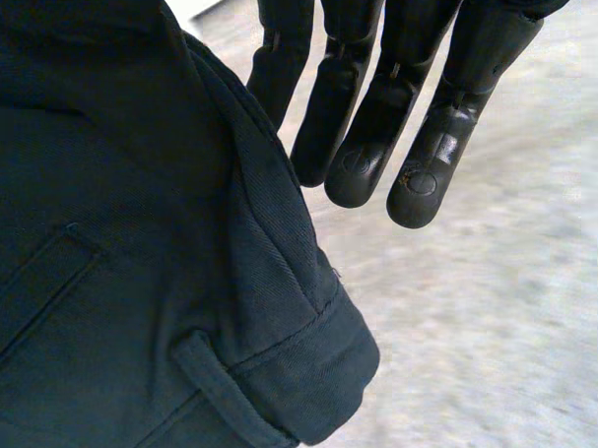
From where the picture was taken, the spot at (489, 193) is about 53.5 cm away.
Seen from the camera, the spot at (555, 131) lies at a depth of 52.3 cm.
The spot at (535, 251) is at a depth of 49.4 cm.
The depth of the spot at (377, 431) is 50.8 cm.
